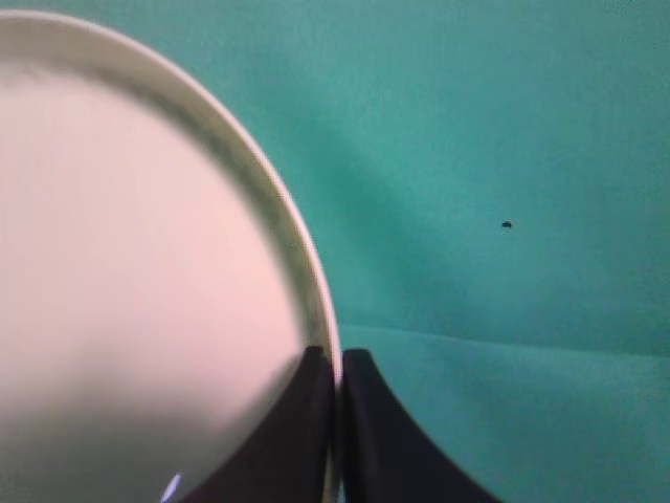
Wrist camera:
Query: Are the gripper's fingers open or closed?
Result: Nearly closed
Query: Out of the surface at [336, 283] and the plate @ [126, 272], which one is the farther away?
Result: the surface at [336, 283]
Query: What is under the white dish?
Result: A teal-green cloth-like surface
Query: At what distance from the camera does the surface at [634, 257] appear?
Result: approx. 20.3 centimetres
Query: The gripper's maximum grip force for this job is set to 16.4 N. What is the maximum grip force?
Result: 16.4 N
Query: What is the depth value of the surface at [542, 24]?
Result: approx. 19.3 centimetres
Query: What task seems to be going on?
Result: The gripper seems to be grasping the rim of a white, round dish.
